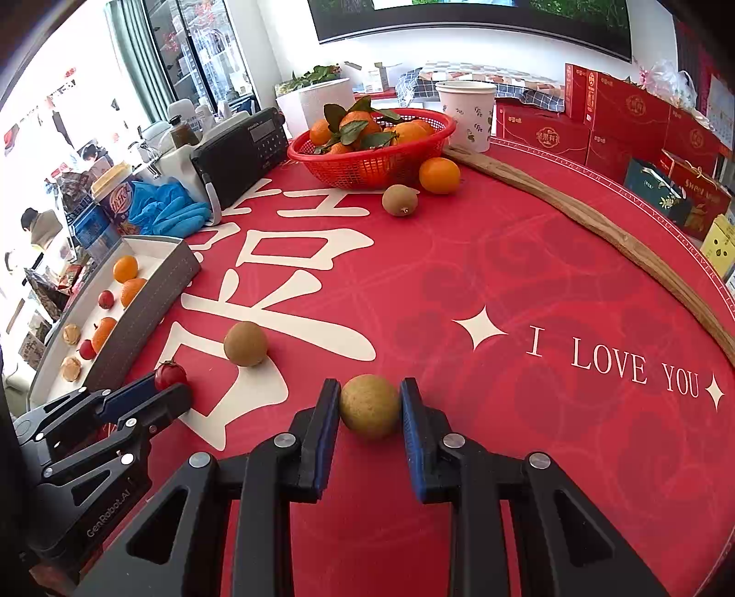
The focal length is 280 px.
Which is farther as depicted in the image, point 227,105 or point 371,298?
point 227,105

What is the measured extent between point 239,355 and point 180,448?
7.4cm

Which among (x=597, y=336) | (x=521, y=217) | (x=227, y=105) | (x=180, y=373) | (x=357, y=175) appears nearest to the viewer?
(x=597, y=336)

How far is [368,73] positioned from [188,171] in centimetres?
154.3

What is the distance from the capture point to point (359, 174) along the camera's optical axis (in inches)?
8.79

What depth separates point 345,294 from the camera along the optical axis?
0.176 m

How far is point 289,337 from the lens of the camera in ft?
0.537

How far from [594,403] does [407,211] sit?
0.177 meters

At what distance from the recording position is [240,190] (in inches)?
12.17

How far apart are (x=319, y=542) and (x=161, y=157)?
1.406 ft

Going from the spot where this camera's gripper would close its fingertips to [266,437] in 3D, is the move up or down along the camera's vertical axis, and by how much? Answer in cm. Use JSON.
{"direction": "down", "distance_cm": 2.6}

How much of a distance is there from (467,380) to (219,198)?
32.6cm

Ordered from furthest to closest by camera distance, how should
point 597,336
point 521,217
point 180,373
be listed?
point 521,217
point 180,373
point 597,336

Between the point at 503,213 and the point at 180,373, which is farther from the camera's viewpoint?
the point at 503,213

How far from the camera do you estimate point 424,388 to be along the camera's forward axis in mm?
130

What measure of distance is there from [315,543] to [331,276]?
15.8cm

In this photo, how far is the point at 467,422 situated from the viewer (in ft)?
0.380

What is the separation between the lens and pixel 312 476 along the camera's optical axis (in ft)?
0.217

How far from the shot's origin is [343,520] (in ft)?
0.322

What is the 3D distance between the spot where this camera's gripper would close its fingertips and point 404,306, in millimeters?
55

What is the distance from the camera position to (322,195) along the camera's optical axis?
0.265 metres

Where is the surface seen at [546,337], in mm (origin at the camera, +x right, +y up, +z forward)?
(95, -13, 131)

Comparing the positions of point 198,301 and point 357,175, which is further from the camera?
point 357,175

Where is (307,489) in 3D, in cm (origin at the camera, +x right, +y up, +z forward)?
(-1.6, -4.6, 6.2)

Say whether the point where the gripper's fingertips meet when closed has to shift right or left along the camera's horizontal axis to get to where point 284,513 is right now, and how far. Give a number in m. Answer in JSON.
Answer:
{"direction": "left", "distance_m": 0.021}

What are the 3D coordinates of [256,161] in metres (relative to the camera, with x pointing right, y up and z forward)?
(-0.153, 0.204, 0.317)

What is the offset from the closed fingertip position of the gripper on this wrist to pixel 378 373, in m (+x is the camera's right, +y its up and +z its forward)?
(0.003, 0.007, 0.010)
